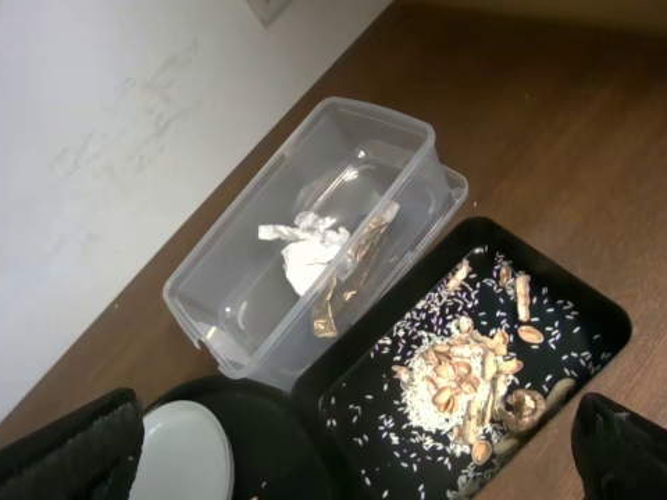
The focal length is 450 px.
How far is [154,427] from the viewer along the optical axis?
55.6 centimetres

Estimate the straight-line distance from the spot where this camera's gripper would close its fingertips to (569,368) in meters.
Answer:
0.345

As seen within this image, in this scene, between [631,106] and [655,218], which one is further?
[631,106]

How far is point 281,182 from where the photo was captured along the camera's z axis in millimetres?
573

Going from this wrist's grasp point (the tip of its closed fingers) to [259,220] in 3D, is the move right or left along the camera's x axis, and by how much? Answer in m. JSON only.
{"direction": "left", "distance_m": 0.098}

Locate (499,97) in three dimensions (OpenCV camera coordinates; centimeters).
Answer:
(21.7, -19.8, 57.5)

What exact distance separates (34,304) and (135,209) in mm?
202

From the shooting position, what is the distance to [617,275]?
39.6 centimetres

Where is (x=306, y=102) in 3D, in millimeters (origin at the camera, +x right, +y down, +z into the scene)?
(-46, -256, 781)

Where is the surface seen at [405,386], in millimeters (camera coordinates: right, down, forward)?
(70, 133, 436)

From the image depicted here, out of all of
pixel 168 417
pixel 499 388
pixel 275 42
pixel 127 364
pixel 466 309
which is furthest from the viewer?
pixel 275 42

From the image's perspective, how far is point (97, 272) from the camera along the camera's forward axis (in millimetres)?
722

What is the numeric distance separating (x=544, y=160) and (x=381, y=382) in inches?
11.99

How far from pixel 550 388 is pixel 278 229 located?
12.84 inches

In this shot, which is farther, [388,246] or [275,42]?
[275,42]

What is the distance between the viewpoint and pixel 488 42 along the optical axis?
0.639m

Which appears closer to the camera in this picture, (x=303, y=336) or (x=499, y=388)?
(x=499, y=388)

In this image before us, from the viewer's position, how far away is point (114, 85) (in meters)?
0.616

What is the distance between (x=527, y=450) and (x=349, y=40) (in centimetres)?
70.0

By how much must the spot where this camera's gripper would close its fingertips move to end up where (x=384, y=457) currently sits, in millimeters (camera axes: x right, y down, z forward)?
(43, 156, 317)

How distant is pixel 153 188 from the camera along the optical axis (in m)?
0.713

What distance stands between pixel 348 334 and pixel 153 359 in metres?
0.322

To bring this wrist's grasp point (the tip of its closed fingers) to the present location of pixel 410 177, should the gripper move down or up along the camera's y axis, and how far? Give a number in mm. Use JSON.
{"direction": "up", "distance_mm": 107}

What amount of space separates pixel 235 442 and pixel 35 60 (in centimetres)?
51.0

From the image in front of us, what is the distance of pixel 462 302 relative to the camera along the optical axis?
45.3 centimetres

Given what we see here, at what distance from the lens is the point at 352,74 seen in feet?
2.493

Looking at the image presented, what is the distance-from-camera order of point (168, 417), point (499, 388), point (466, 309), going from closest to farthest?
point (499, 388) → point (466, 309) → point (168, 417)
